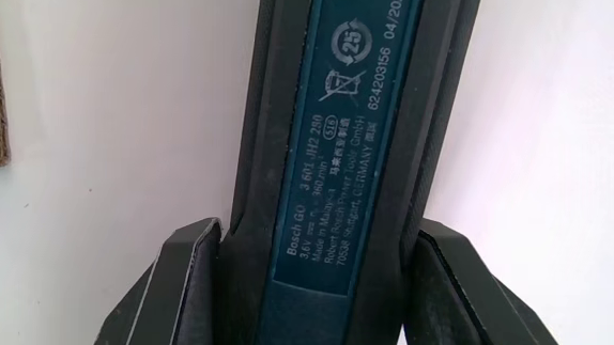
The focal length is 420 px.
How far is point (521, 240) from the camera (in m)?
0.110
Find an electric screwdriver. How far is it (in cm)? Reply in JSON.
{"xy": [365, 21], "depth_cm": 6.3}
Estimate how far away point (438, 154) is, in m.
0.072
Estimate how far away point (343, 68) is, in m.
0.065
